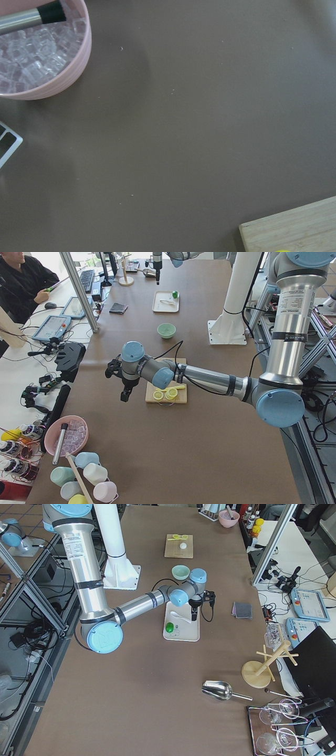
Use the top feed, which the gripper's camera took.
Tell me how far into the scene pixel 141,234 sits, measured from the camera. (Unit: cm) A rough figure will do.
37 centimetres
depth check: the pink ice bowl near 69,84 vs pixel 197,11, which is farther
pixel 197,11
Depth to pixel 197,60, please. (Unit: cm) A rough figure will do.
43 centimetres
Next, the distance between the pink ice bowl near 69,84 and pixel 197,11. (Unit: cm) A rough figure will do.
27 centimetres
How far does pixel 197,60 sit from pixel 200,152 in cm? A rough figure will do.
16 centimetres
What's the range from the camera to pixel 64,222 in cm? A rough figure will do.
38 centimetres
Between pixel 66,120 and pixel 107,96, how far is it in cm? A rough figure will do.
8 centimetres
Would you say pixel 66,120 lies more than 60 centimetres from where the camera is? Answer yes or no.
no
